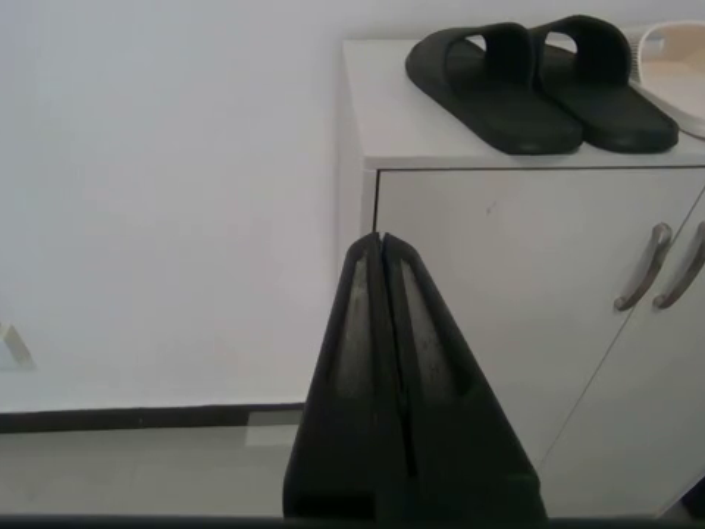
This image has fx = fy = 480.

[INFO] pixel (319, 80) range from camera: 52 centimetres
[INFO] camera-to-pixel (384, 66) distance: 42 centimetres
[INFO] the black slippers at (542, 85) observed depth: 36 centimetres
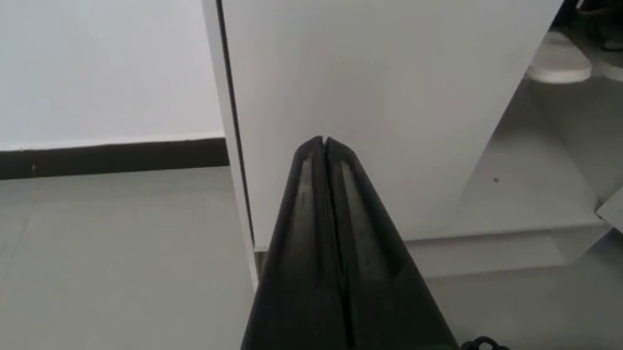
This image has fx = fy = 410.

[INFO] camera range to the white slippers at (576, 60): 39 centimetres
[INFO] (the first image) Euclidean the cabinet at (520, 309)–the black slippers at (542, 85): 17 centimetres
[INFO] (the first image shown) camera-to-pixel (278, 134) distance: 56 centimetres
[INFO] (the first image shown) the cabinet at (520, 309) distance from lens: 40 centimetres
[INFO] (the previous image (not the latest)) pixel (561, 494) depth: 66 centimetres
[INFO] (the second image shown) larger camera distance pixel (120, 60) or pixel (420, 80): pixel (120, 60)
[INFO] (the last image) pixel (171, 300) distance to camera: 57 centimetres
